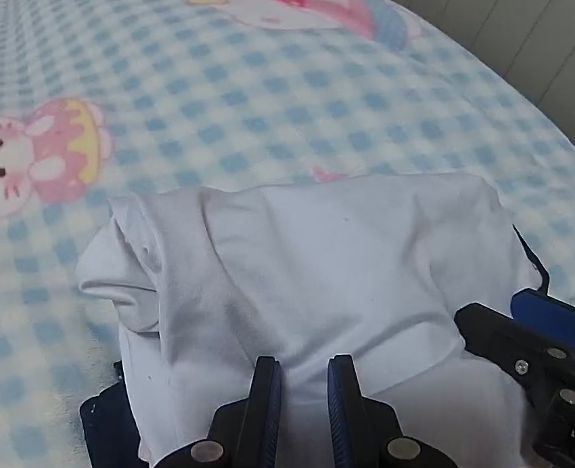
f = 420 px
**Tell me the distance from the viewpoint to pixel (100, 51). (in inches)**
about 12.6 inches

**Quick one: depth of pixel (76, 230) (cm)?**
about 21.9 centimetres

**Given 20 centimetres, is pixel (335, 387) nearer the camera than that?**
yes

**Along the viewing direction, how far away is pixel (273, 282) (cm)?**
about 12.1 centimetres

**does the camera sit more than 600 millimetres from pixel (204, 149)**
no

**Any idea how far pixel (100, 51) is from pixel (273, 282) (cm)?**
about 31.3 centimetres

